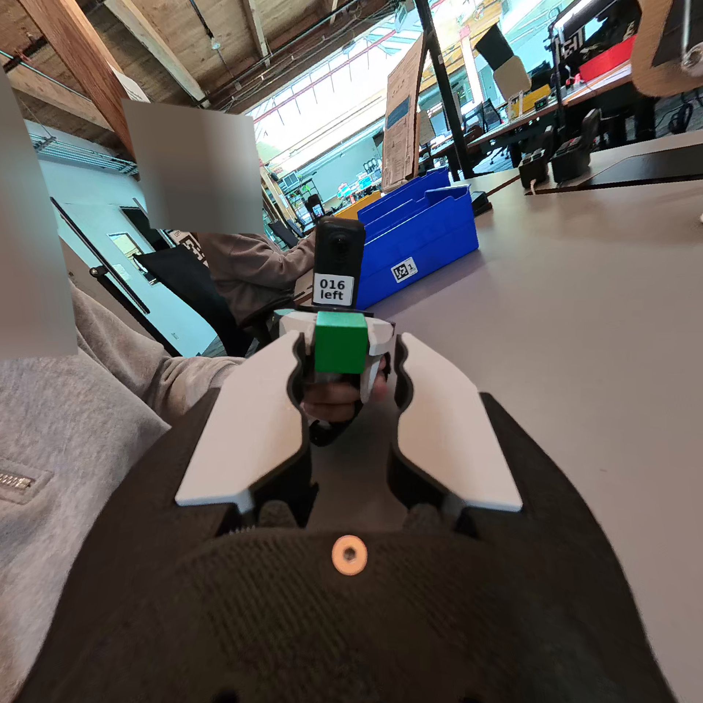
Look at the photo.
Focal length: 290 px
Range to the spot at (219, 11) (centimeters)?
It's roughly 366.5 cm from the lens.
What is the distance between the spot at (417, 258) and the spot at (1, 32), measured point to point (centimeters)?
roughly 459.2 cm
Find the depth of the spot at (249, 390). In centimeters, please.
Estimated at 9.2 cm.
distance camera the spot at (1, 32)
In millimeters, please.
Roughly 2566 mm from the viewpoint.
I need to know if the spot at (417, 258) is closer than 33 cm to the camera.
No
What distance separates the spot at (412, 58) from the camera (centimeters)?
Maybe 107.8 cm.
